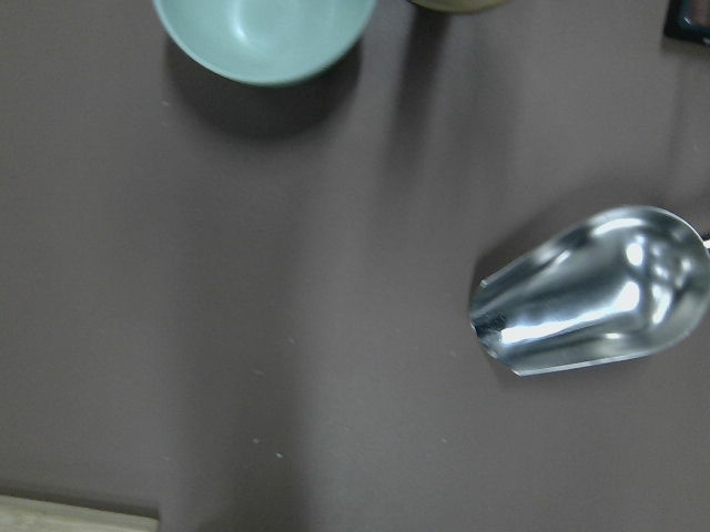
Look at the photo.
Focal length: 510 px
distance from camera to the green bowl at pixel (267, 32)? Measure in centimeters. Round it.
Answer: Approximately 32 cm.
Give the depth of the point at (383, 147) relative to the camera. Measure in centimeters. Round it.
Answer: It's 34 cm away.
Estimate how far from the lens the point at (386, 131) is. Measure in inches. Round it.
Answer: I'd say 13 in.
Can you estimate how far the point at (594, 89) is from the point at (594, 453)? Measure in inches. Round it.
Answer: About 10 in, straight-line.
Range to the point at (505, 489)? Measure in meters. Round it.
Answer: Looks like 0.36 m.
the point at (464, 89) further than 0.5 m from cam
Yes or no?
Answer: No
